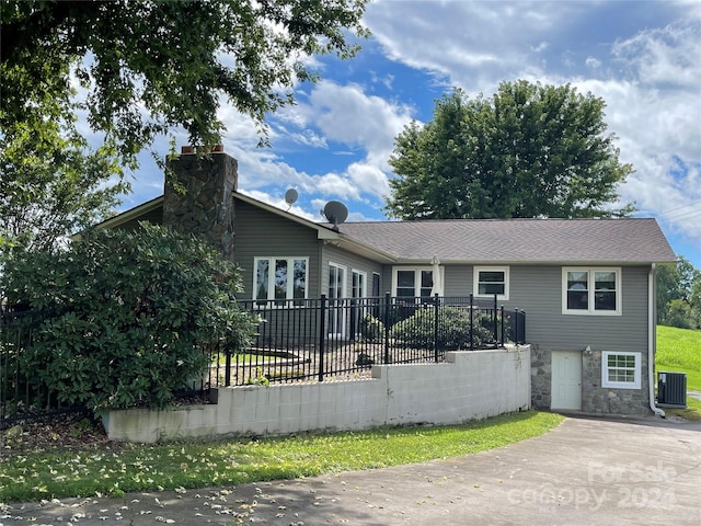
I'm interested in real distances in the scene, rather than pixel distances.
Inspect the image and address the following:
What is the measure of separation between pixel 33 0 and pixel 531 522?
724cm

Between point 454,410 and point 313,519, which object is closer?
point 313,519

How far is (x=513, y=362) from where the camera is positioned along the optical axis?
14758 millimetres

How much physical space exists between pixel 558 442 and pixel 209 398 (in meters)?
6.21

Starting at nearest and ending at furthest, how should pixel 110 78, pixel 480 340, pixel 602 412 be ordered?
1. pixel 110 78
2. pixel 480 340
3. pixel 602 412

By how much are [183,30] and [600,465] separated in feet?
26.4

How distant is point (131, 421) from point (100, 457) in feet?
2.82

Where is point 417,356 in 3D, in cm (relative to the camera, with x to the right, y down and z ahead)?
(123, 171, 1130)

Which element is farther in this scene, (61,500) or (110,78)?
(110,78)

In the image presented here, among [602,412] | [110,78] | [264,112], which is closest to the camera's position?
[110,78]

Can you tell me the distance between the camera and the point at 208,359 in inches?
289

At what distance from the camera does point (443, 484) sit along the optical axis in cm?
657

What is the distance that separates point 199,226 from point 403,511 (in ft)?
29.0

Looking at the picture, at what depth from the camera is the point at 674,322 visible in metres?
73.4

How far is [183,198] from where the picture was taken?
12.8 metres

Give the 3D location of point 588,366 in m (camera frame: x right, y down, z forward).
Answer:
(7.40, 3.22, 19.27)

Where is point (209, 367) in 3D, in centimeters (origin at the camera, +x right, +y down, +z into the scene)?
(-175, 130, 772)

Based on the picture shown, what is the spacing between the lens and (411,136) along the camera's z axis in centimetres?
3903

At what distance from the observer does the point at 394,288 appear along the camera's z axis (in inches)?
814

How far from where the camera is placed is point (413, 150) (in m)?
37.9

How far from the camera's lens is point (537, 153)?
3428cm

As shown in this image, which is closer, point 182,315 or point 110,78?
point 182,315

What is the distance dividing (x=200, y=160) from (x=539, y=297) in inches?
461
